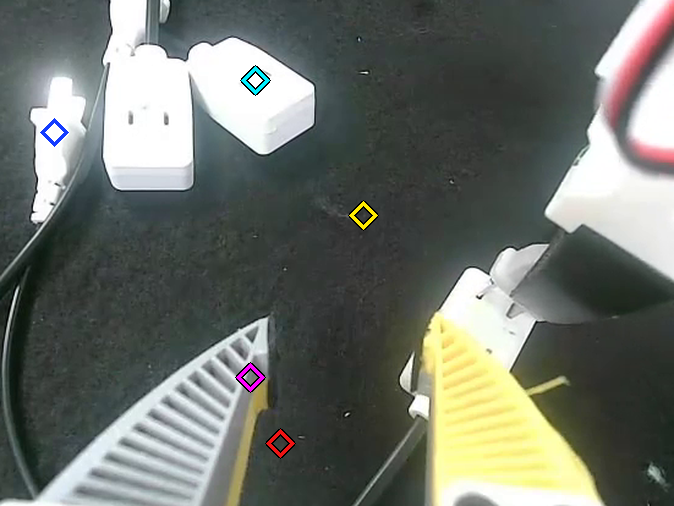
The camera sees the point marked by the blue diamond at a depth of 0.20 m.
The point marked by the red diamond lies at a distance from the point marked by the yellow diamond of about 0.10 m.
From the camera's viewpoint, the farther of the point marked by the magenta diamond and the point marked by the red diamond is the point marked by the red diamond.
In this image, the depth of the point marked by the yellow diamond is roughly 0.23 m.
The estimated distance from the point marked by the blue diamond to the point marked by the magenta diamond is 0.14 m.
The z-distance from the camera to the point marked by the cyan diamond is 0.22 m.
